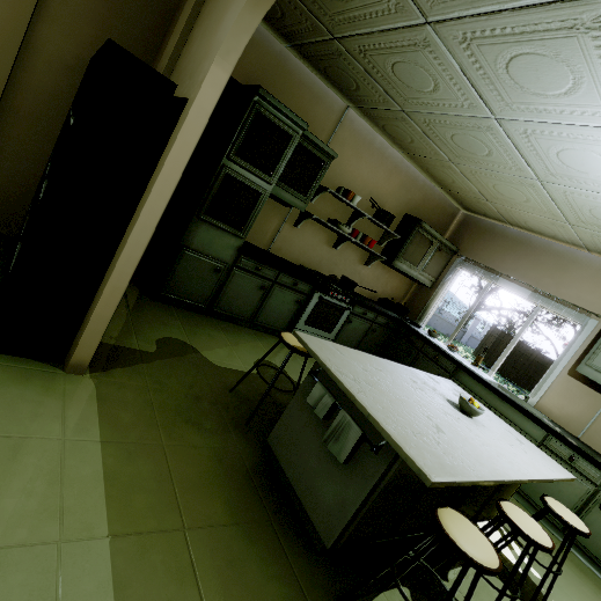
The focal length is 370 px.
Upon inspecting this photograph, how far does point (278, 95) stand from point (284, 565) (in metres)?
3.95

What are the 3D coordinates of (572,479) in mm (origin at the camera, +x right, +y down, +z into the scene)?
(1946, 1281, 2800)

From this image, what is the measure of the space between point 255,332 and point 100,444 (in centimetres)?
263

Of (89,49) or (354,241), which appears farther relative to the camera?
(354,241)

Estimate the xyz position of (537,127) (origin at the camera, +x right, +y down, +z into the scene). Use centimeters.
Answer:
(168, -123, 266)

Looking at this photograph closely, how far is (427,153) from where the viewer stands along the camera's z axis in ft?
14.3

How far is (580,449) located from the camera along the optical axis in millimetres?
3814

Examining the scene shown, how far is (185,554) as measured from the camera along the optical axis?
157cm

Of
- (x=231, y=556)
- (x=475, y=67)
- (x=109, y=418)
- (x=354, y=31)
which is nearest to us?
(x=231, y=556)

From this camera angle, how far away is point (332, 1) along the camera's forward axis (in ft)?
8.13

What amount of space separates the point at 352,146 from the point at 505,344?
2451 cm

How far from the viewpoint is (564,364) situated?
4.57 metres

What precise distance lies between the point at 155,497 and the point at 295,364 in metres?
2.55

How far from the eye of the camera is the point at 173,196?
3747 mm

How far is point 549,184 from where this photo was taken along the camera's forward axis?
3.44 m

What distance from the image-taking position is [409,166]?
16.8 feet

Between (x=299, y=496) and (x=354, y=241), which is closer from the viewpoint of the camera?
(x=299, y=496)

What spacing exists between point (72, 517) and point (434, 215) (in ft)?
18.8

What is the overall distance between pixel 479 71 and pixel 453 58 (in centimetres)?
19

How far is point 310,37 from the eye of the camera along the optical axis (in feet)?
10.3

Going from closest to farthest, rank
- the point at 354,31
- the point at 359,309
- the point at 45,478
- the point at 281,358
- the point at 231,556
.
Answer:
1. the point at 45,478
2. the point at 231,556
3. the point at 354,31
4. the point at 281,358
5. the point at 359,309

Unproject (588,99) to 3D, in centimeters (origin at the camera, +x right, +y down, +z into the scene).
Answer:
(163, -114, 212)

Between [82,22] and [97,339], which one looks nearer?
[97,339]
